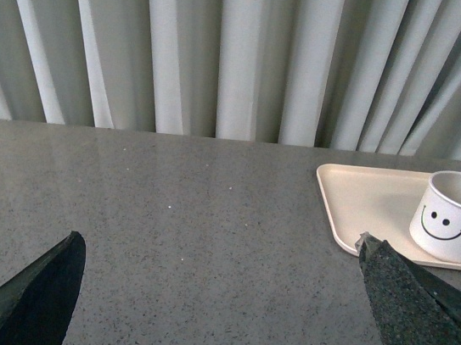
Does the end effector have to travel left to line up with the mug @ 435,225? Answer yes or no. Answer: no
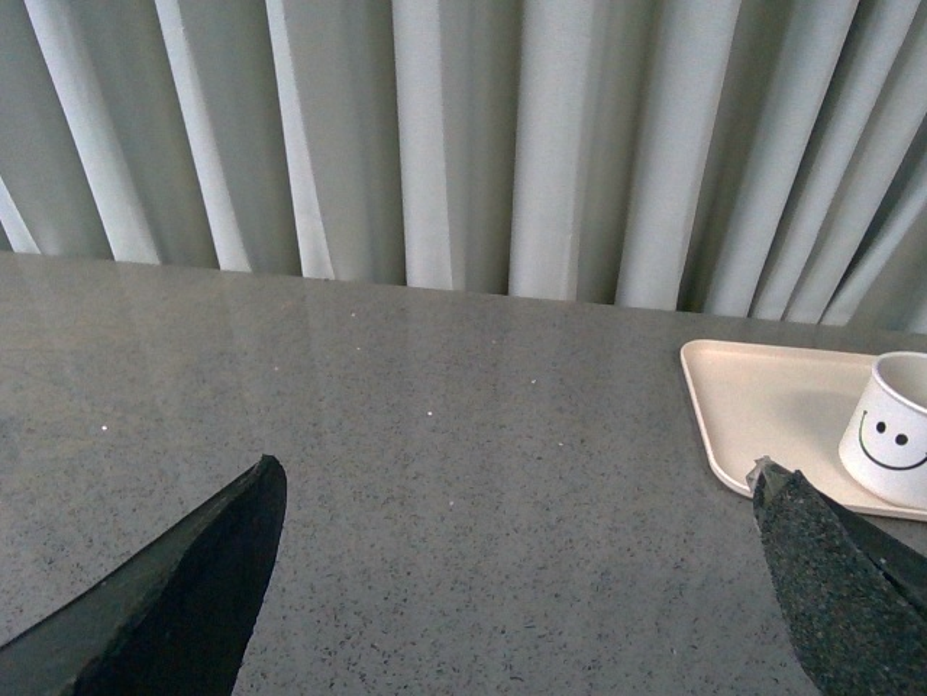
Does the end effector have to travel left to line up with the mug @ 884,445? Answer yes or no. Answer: no
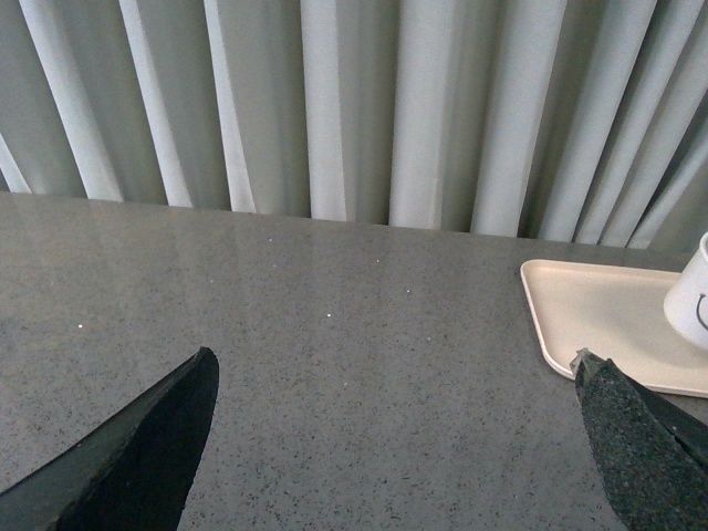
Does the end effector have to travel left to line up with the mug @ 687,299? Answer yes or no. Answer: no
